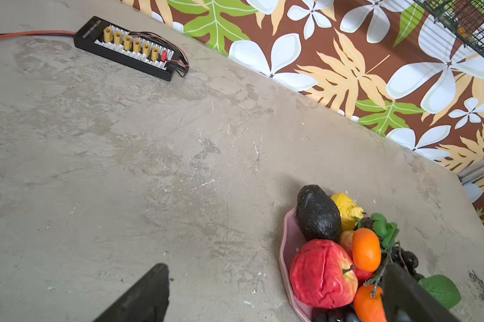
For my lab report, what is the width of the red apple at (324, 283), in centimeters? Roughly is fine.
7 centimeters
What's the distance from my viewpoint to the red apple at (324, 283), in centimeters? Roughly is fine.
25 centimeters
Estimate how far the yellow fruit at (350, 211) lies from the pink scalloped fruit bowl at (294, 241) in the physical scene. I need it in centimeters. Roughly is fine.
9 centimeters
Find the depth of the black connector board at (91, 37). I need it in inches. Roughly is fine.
14 inches
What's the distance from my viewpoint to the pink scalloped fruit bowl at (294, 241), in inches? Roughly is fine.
13 inches
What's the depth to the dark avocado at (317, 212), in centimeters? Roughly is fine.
31 centimeters
